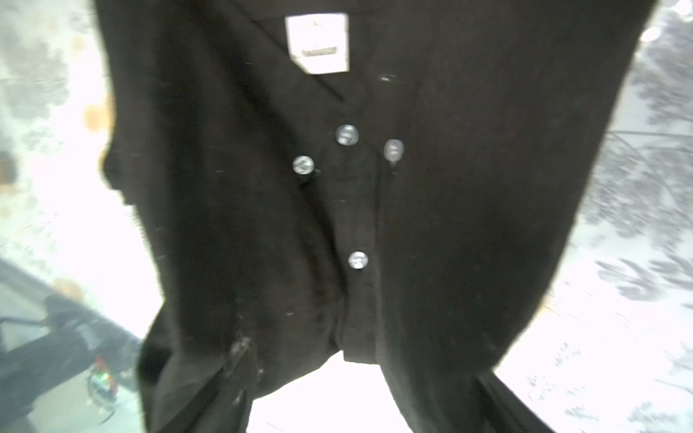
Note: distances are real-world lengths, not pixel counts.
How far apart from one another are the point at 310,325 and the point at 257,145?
0.10 metres

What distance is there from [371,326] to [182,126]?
0.15 meters

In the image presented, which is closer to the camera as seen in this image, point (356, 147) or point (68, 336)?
point (356, 147)

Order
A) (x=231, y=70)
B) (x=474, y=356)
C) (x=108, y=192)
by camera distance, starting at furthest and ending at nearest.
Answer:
(x=108, y=192) > (x=231, y=70) > (x=474, y=356)

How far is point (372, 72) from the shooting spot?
0.13m

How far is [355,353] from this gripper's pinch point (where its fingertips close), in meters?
0.08

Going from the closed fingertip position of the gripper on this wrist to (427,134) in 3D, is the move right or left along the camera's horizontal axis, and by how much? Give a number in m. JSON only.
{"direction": "right", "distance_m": 0.040}

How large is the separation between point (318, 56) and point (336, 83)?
16mm

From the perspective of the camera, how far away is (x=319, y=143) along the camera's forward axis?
0.467 ft

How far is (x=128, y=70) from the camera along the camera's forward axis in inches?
4.54

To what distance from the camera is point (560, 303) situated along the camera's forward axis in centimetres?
14.5

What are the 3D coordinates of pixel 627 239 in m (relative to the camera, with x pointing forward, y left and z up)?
(0.129, -0.149, -0.010)

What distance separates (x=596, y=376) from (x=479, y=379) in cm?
13.5

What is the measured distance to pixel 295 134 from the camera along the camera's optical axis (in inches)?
5.57

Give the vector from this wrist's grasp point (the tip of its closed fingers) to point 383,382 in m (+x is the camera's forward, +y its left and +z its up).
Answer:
(0.099, -0.027, -0.072)

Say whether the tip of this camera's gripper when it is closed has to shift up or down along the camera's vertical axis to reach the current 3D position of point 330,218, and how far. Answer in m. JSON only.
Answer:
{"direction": "up", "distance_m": 0.051}

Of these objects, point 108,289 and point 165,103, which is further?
point 108,289

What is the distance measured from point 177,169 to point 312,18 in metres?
0.10

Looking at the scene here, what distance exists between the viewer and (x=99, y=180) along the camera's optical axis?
0.27 metres

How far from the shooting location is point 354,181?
0.14m

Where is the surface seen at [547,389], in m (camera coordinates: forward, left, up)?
(0.156, -0.127, -0.103)

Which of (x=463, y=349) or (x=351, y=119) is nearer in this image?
(x=463, y=349)

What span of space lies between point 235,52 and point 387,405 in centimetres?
25.2

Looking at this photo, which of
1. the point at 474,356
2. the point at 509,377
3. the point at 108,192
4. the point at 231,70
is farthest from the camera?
the point at 108,192

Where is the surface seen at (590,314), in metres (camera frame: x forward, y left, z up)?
(0.141, -0.140, -0.052)

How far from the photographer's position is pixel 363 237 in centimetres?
14.9

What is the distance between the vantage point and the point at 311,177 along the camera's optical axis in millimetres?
147
